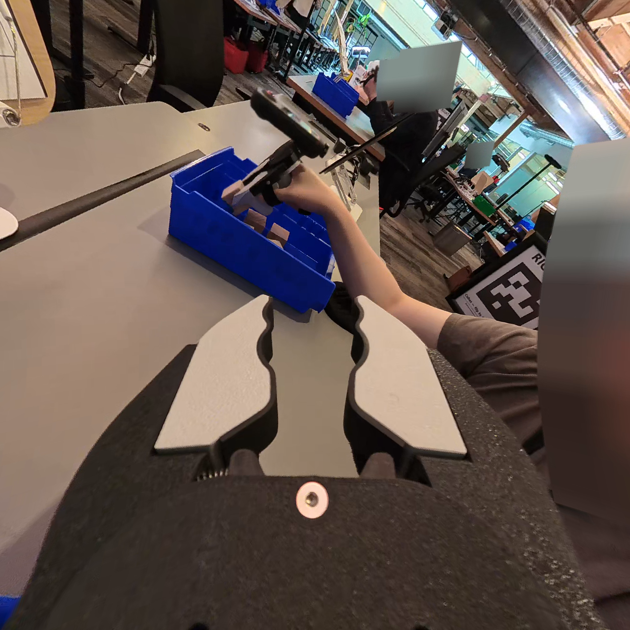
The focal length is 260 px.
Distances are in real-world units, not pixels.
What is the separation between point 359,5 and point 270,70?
6.629 feet

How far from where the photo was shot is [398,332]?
0.102m

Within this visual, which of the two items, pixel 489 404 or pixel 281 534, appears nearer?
pixel 281 534

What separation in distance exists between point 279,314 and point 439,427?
1.347ft

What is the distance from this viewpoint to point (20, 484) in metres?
0.203

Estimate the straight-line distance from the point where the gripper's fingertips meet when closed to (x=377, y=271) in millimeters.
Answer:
367

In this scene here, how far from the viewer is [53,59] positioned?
66.86 inches

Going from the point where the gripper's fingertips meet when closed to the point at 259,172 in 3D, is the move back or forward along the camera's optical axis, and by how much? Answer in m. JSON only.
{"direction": "forward", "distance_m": 0.324}

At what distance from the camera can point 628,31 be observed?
3890 mm

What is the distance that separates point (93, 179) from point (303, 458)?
1.711ft

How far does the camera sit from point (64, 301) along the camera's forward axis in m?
0.293

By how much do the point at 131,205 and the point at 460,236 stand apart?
453.3cm

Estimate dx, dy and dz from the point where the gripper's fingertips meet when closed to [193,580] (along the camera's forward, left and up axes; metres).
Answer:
(-0.104, 0.017, -0.048)

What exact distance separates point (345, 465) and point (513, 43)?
699.2 centimetres

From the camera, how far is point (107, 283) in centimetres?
33.1

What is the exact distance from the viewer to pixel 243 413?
0.069m

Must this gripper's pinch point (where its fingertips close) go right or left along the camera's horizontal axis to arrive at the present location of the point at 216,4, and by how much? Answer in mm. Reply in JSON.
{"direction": "left", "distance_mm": 420}

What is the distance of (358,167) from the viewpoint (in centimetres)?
151.9

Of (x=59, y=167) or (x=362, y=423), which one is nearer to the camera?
(x=362, y=423)

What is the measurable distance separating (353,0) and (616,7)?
12.668ft

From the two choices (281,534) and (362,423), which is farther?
(362,423)

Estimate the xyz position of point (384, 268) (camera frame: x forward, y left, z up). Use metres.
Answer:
(0.496, -0.130, 0.088)

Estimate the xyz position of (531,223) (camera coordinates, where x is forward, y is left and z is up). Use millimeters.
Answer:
(4493, -3679, 1548)

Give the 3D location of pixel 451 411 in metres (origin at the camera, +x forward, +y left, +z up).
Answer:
(0.072, -0.037, -0.026)

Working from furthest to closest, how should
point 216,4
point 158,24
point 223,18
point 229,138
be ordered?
1. point 223,18
2. point 216,4
3. point 158,24
4. point 229,138

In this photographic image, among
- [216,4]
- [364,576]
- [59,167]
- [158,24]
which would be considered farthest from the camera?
[216,4]

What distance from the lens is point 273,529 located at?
0.045m
